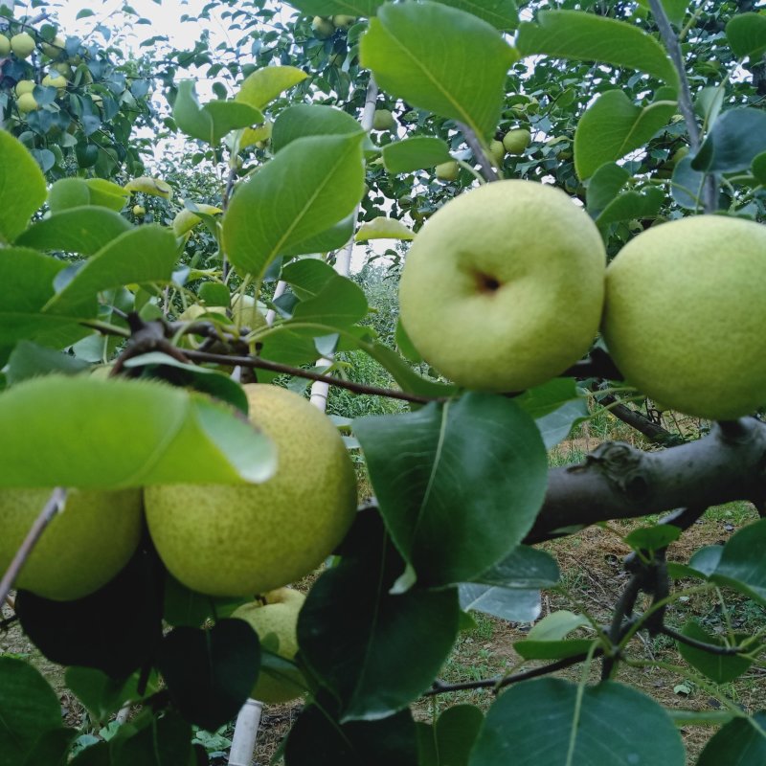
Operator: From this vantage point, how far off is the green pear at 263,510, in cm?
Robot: Its depth is about 41.7 cm.
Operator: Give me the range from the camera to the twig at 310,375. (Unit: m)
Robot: Roughly 0.468 m from the viewpoint.
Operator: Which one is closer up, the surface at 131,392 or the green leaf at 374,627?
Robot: I'd say the surface at 131,392.
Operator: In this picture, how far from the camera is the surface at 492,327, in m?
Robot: Roughly 0.435 m.
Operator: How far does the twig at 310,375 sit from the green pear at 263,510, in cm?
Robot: Roughly 7.4 cm in a straight line.
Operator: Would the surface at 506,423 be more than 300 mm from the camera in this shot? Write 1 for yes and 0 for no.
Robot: 1
